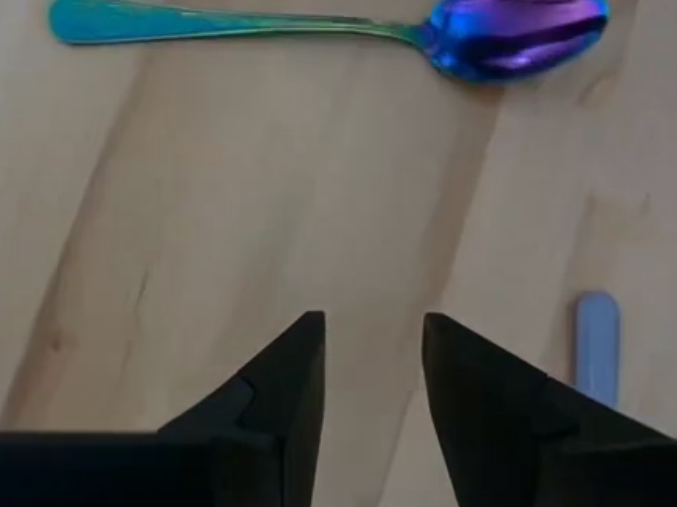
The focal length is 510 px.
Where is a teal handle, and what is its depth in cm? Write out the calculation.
Pixel: (94, 19)
Endpoints: (50, 19), (366, 19)
Size in pixels = 366 - 50 = 316 px
Physical size: about 11.6 cm
Distance = focal length * physical size / size in pixels = 510 * 11.6 / 316 = 18.7 cm
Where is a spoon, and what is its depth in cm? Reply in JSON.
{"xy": [520, 20], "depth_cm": 17.7}
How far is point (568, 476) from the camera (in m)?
0.05
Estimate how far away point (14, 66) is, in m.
0.18
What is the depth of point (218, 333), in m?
0.18
